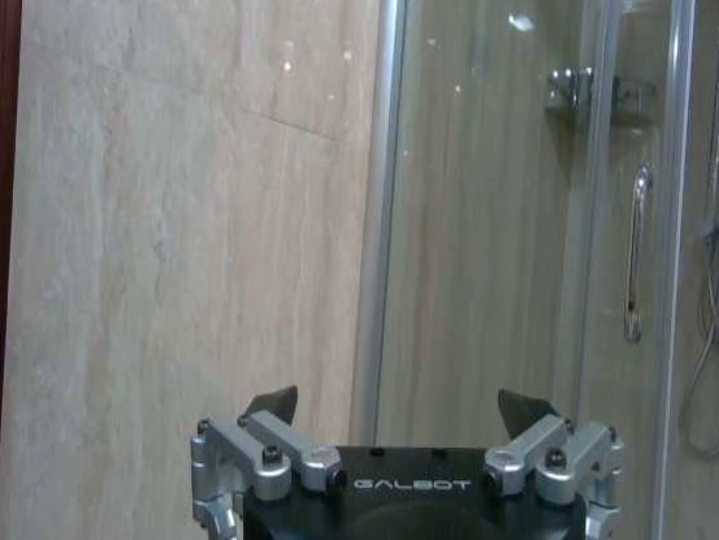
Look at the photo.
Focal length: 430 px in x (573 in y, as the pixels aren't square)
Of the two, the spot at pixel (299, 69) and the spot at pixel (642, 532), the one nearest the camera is the spot at pixel (642, 532).
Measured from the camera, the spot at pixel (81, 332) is 0.52 m away.
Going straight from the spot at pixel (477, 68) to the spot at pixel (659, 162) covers 0.29 m.
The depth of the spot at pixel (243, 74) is 0.61 m.
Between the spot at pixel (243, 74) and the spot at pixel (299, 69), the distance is 0.09 m.
